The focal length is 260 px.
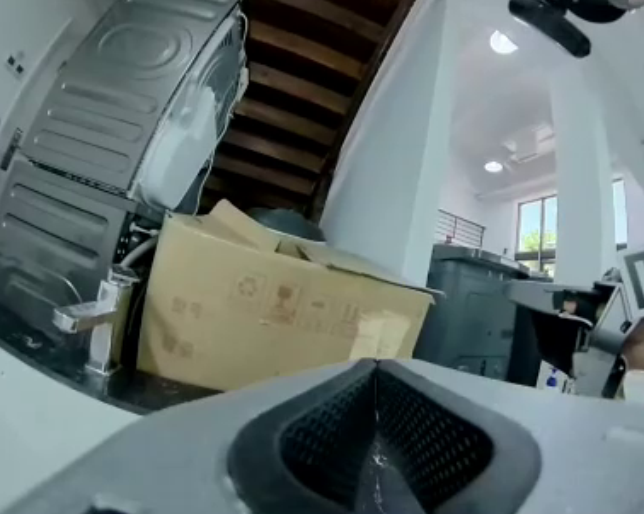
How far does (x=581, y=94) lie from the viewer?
79.3cm

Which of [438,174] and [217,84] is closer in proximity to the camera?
[438,174]

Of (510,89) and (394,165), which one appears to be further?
(510,89)

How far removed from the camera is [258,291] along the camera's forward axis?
0.439 m

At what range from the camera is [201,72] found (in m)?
0.735

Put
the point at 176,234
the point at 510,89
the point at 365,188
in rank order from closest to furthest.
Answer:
1. the point at 176,234
2. the point at 365,188
3. the point at 510,89

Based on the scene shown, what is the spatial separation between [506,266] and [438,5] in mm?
1458

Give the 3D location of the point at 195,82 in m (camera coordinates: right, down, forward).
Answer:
(-0.448, -0.564, 0.733)

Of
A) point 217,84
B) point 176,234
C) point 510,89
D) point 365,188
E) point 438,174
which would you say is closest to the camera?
point 176,234

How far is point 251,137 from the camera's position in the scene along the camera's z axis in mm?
1991

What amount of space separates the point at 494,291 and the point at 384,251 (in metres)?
0.532

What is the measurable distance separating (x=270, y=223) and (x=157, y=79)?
833mm

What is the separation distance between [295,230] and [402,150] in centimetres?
69.5

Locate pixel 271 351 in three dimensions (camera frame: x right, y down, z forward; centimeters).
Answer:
(-9.1, 16.6, 45.2)

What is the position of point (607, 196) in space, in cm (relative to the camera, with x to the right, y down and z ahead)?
(133.2, -26.3, 74.0)

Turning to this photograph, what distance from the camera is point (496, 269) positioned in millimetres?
929

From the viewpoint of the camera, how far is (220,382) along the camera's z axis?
44.9 centimetres

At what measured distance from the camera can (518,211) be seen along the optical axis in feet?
12.091

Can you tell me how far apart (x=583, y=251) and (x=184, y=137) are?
164.6 cm

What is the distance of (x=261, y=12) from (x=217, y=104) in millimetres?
938

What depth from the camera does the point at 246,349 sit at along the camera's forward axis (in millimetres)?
447

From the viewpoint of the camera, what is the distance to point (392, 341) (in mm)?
483

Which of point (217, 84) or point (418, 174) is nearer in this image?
point (418, 174)
